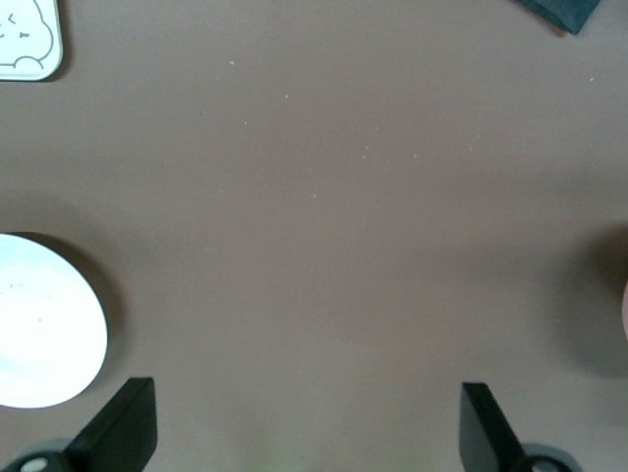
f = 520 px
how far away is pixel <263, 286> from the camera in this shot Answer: ~62.0cm
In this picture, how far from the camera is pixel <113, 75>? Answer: ~54.9cm
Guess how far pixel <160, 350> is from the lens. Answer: ~66.2cm
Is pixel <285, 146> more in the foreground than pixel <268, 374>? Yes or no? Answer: yes
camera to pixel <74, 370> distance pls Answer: ~65.1cm
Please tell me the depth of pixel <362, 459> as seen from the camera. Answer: ~69.4cm
